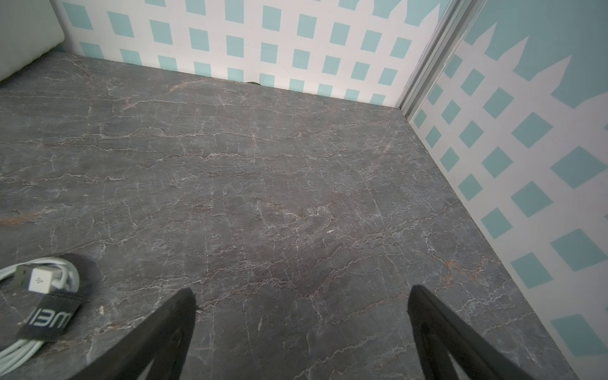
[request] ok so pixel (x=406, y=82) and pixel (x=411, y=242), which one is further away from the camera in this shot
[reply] pixel (x=406, y=82)
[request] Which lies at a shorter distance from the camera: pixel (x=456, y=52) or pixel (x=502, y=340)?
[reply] pixel (x=502, y=340)
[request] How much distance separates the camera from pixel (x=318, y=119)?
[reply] 35 cm
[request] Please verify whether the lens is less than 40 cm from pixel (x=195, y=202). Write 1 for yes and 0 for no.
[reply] 1
